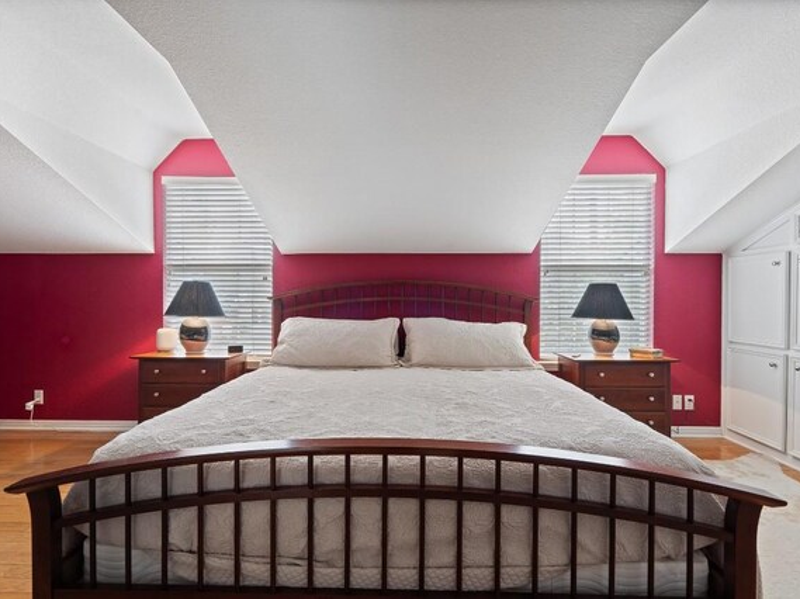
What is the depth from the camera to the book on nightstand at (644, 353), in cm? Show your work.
Edge pixels: (628, 352), (664, 353)
True size across the line of sight ≈ 26.0 cm
Size in pixels = sqrt((664 - 628)^2 + (353 - 352)^2) = 36 px
Focal length ≈ 420 px
Depth = focal length * true size / size in pixels = 420 * 26.0 / 36 = 303.3 cm
